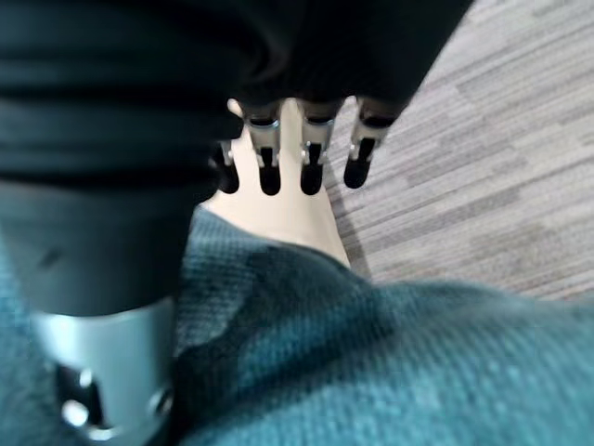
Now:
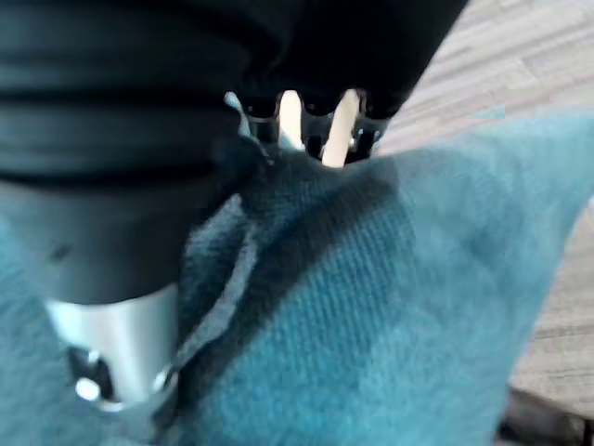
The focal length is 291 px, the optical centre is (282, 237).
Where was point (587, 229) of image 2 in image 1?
[547, 250]
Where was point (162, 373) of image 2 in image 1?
on the gripper
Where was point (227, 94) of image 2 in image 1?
on the gripper
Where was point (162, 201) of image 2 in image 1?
on the gripper
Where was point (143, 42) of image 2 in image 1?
on the gripper
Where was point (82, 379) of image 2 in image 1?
on the gripper
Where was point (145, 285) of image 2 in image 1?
on the gripper
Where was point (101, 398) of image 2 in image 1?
on the gripper
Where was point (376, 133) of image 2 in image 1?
on the gripper
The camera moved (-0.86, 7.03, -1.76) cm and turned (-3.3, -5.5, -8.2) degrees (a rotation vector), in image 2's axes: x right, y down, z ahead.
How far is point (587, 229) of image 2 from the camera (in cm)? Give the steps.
Match in image 1: (547, 250)
Lens distortion: small
Without the rotation = (547, 250) rotated by (3.3, 5.5, 8.2) degrees = (598, 277)
Disparity in y = 277 - 229 = 48 px
Pixels from centre = 277 - 237 = 40 px
Depth = (focal length · move down - pixels from centre · move ahead) / disparity = (291 · 7.03 - 40 · (-1.76)) / 48 = (2045.73 - (-70.4)) / 48 = 2116.13 / 48 = 44.1 cm
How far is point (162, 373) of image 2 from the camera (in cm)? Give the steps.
Match in image 1: it moves with the camera, so can't triangulate
Estimated depth ≈ 7.0 cm
